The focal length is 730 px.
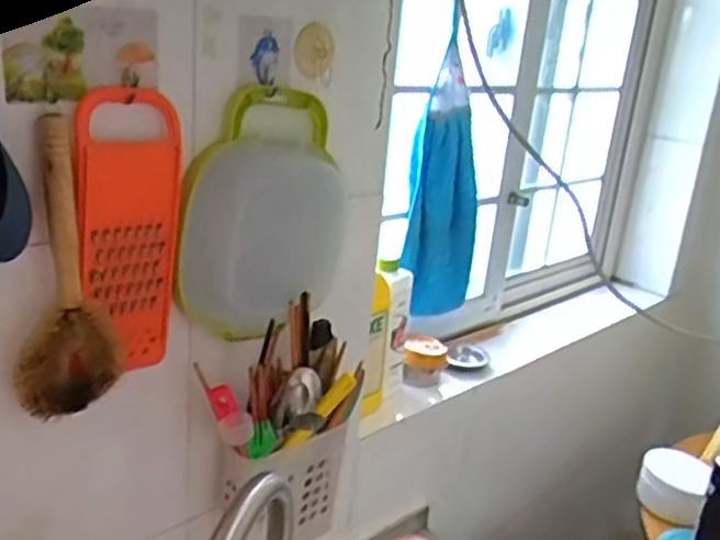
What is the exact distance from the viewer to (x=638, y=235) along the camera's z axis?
4.624ft

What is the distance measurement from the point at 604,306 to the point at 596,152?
28.0 cm

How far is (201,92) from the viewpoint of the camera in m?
0.617

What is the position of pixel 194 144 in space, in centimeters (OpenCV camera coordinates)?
(-14.1, -10.7, 62.8)

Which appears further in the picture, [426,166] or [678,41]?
[678,41]

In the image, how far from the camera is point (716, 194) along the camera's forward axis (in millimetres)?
1329

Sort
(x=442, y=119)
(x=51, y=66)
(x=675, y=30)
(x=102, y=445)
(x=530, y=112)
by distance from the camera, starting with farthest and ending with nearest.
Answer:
(x=675, y=30), (x=530, y=112), (x=442, y=119), (x=102, y=445), (x=51, y=66)

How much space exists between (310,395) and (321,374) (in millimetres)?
34

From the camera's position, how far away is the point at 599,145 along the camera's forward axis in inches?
52.06

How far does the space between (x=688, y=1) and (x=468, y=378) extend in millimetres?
800

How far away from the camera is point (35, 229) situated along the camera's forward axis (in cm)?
53.6

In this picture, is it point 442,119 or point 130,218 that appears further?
point 442,119

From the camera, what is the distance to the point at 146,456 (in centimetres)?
86.6

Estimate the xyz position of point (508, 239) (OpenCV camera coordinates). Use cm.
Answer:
(24.2, -4.9, 119.6)

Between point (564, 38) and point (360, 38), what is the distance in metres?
0.610

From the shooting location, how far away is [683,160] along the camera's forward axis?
132.7 centimetres

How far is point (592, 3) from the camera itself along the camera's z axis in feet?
3.872

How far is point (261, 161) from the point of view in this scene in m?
0.651

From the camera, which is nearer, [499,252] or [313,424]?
[313,424]

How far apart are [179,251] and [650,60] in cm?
109.1

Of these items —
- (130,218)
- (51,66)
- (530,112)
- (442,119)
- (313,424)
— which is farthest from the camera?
(530,112)

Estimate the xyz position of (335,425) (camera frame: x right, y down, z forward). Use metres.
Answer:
(-0.026, 0.165, 0.782)

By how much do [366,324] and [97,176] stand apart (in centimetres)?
39.2
